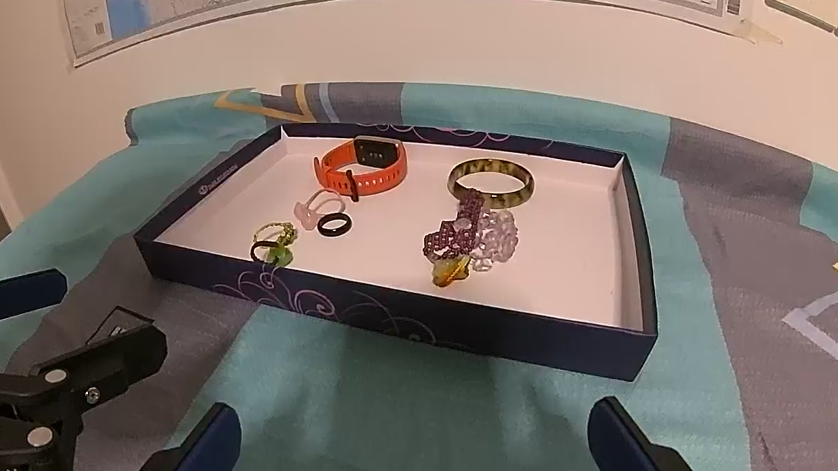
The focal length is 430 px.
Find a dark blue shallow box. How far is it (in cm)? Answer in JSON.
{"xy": [612, 351], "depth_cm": 16.5}
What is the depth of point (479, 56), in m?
0.356
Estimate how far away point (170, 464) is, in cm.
7.5
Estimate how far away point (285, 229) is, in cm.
26.8
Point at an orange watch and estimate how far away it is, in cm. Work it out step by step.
Pixel: (364, 149)
Opposite edges: (319, 182), (405, 152)
Size in pixels = √((405 - 319)² + (182 - 152)²) = 91 px
Actual size ≈ 6.9 cm
Depth = focal length · actual size / size in pixels = 430 · 6.9 / 91 = 32.6 cm
